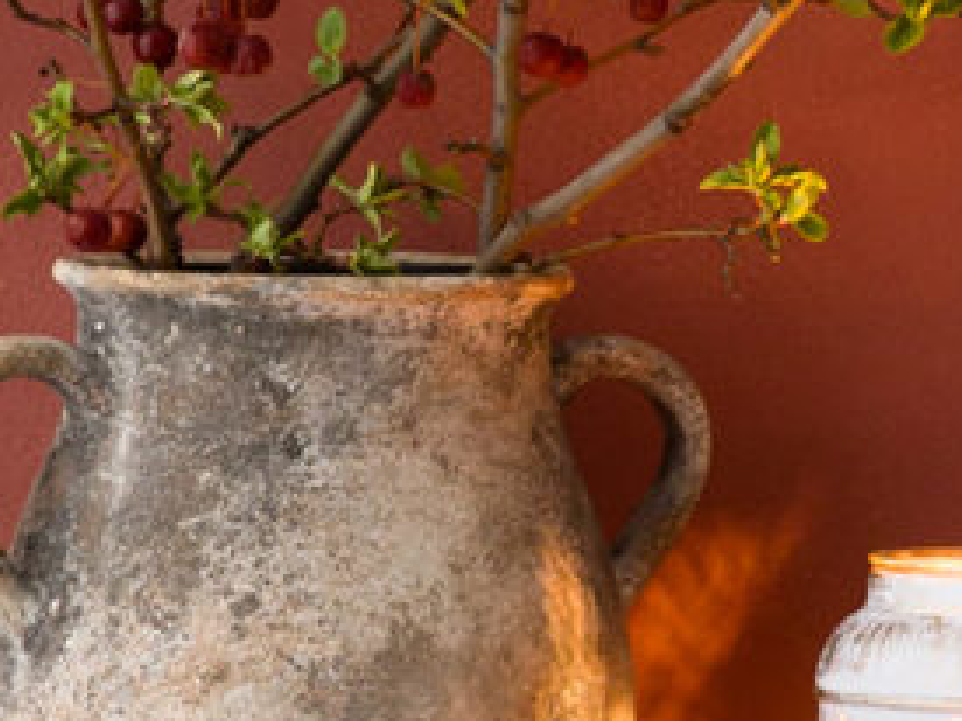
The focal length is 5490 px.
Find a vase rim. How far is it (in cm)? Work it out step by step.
Location: (309, 278)
Endpoints: (54, 274), (571, 281)
Apparent size = √((571 - 54)² + (281 - 274)²) = 517 px
True size ≈ 15.3 cm
Distance = focal length · true size / apparent size = 5490 · 15.3 / 517 = 162.5 cm
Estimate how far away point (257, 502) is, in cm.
160.4
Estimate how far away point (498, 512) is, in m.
1.63
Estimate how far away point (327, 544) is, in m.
1.61
